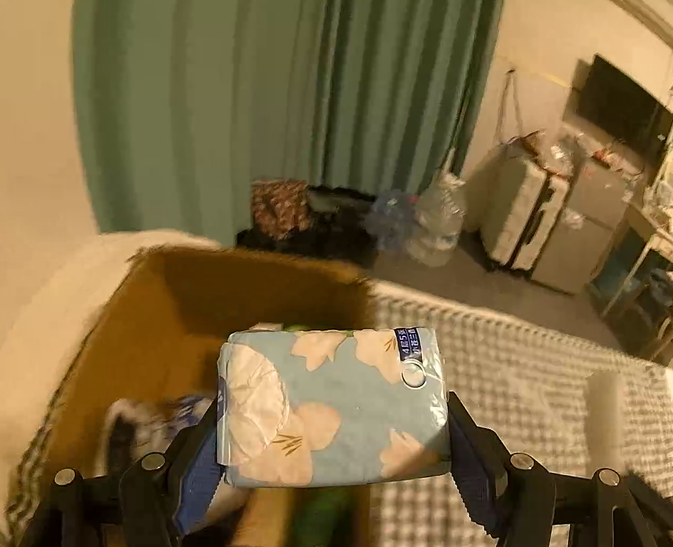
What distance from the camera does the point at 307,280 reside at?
1.036ft

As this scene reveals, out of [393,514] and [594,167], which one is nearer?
[393,514]

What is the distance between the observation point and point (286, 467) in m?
0.087

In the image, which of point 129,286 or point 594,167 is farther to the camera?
point 594,167

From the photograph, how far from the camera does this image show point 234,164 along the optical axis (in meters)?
1.121

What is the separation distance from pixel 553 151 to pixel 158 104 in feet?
5.625

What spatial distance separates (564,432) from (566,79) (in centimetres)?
194.5

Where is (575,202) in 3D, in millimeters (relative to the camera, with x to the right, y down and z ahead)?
(1243, -412, 1369)

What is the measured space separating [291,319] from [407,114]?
181.5 centimetres

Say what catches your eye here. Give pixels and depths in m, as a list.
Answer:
- cardboard box (146,319): 0.295 m
- floral tissue pack (331,405): 0.097 m

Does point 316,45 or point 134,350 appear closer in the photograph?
point 134,350

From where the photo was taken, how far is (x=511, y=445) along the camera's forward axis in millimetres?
345

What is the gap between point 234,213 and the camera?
127.5 cm

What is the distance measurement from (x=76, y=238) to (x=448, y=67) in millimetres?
1922

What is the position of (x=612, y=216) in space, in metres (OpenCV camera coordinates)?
(1.531, -0.372, 1.338)

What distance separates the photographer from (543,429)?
0.363m

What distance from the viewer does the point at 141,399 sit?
0.905ft

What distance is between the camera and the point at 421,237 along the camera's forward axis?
5.197 feet
